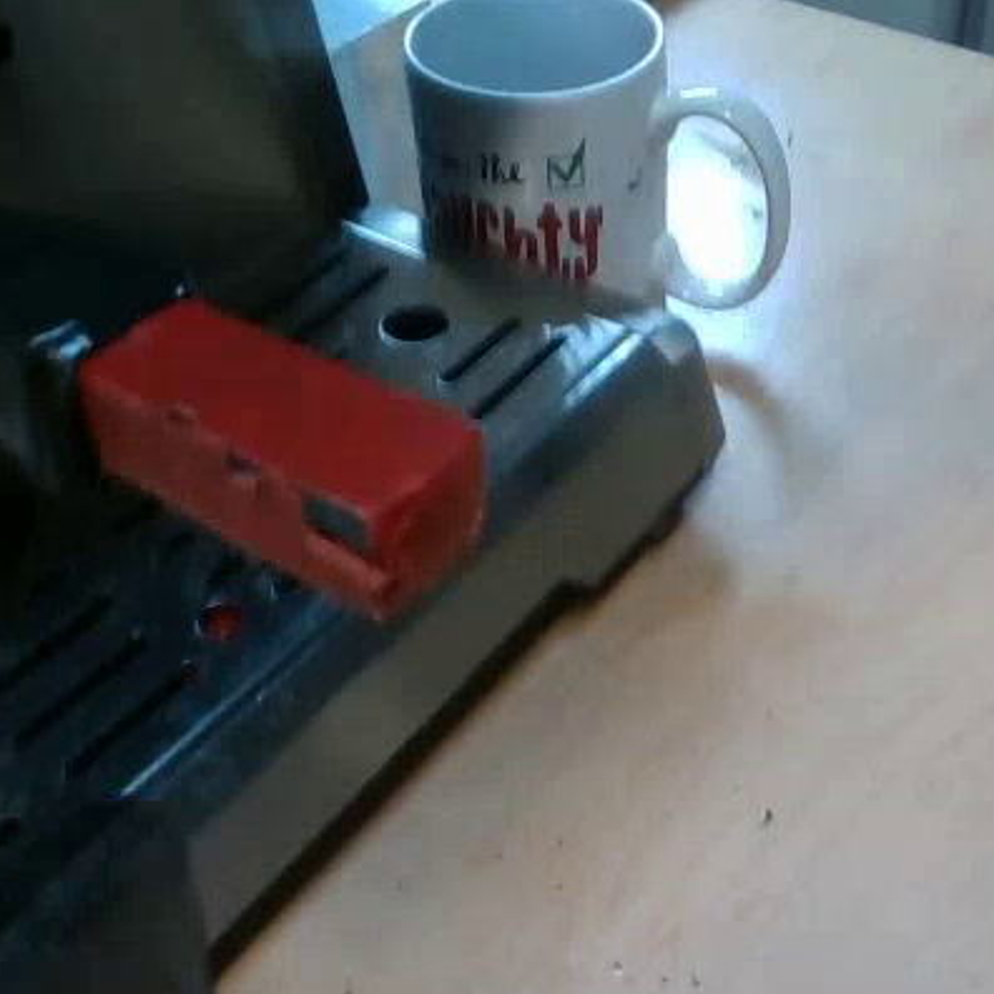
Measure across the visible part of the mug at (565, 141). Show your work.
Real size: about 11.3 cm
Edge pixels: (414, 137), (783, 149)
Size in the image = sqrt((783 - 414)^2 + (149 - 137)^2) = 369 px
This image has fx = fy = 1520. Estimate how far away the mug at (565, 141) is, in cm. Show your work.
Distance = focal length * real size / size in the image = 1520 * 11.3 / 369 = 46.5 cm
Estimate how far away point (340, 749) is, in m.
0.34
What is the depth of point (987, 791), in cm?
37.4
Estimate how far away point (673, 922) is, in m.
0.35
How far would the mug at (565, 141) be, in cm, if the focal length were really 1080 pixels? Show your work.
Distance = focal length * real size / size in the image = 1080 * 11.3 / 369 = 33.1 cm
